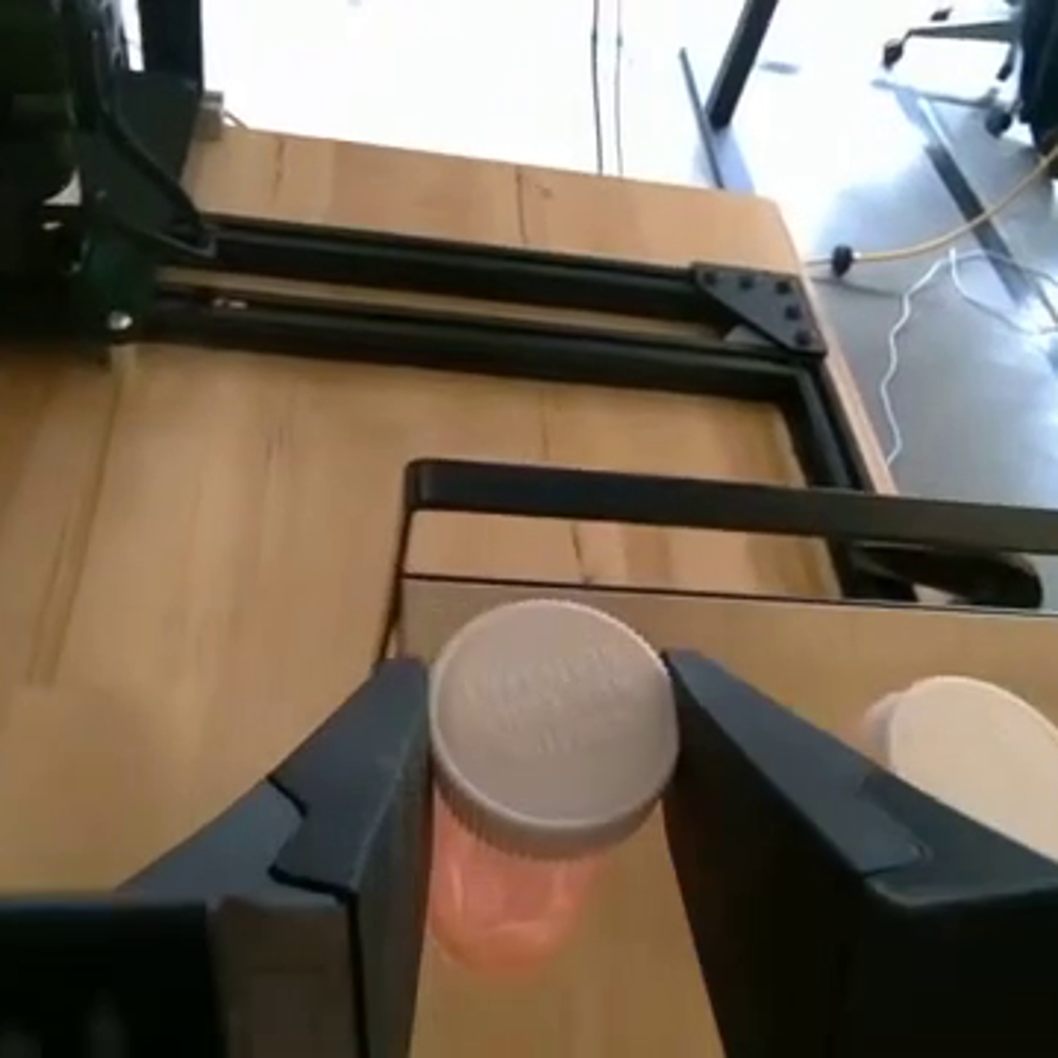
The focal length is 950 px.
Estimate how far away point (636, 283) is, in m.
0.48
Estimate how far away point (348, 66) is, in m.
2.29
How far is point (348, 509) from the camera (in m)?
0.38
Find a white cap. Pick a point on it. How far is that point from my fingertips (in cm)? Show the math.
Where the fingertips would meet: at (552, 690), depth ≈ 10.9 cm
White cap: at (548, 692), depth ≈ 9.6 cm
Ahead = object depth − fingertip depth = 9.6 − 10.9 = -1.3 cm
Right of the fingertips ≈ -0.2 cm
Down from the fingertips ≈ -0.2 cm
Straight-line distance = √(ahead² + right² + down²) = √((-1.3)² + (-0.2)² + (-0.2)²) = 1.3 cm
